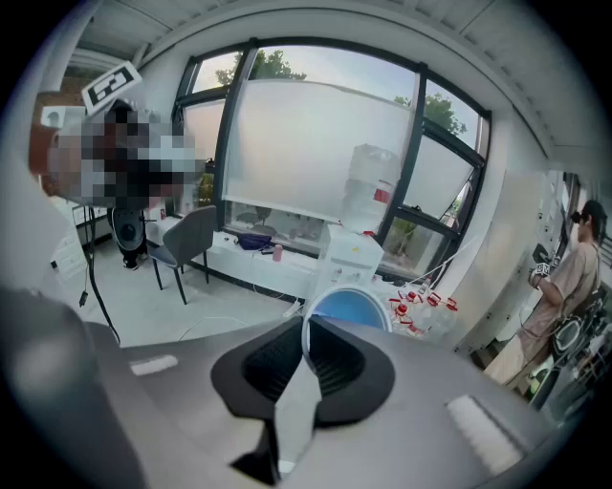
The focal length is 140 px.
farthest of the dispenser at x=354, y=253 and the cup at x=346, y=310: The dispenser
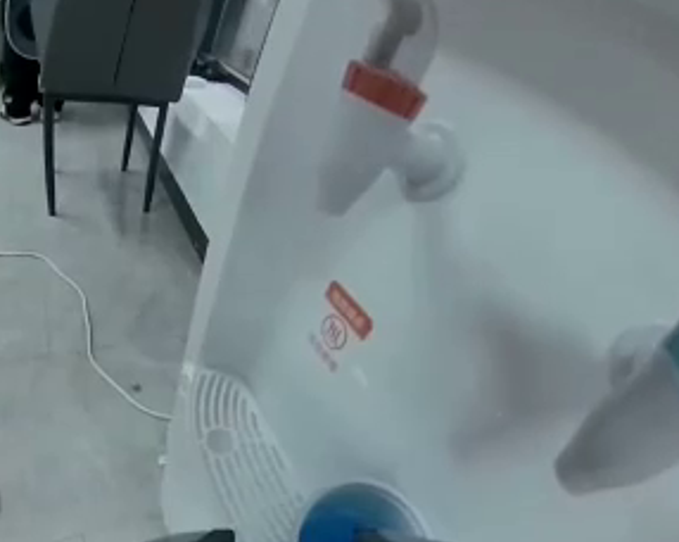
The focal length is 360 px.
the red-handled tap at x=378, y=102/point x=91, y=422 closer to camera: The red-handled tap at x=378, y=102
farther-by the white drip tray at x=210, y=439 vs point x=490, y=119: 91 millimeters
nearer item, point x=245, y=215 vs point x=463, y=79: Point x=463, y=79
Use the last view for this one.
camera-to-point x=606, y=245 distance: 102 millimeters
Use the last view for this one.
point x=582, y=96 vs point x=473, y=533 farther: Point x=473, y=533
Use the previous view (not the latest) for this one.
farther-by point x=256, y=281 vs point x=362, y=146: 677 millimeters
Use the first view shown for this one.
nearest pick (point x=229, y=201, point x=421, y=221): Point x=421, y=221
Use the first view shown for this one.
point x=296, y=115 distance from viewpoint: 1009 millimeters
